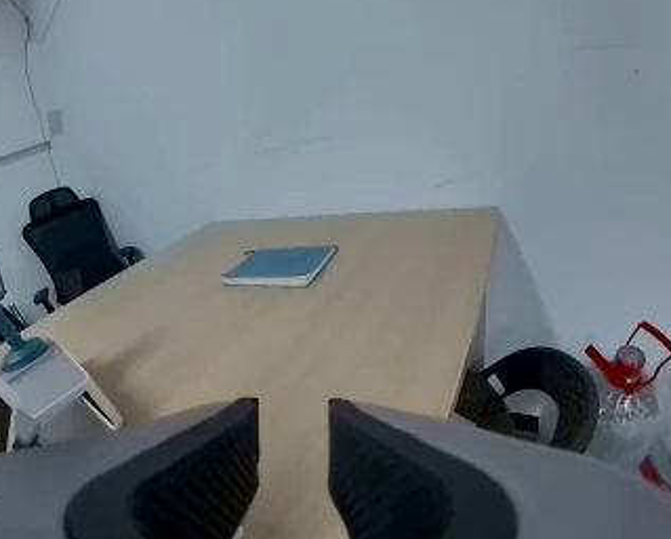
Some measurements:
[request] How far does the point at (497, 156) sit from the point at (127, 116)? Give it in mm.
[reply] Approximately 1407 mm.
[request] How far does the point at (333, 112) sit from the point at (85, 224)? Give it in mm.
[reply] Approximately 1803 mm.
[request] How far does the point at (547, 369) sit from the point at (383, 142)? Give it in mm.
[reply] Approximately 577 mm.
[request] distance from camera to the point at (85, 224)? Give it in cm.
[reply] 161.3 cm from the camera.
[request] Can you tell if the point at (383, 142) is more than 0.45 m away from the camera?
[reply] Yes
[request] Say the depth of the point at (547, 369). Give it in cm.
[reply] The camera is 52.1 cm from the point at (547, 369).
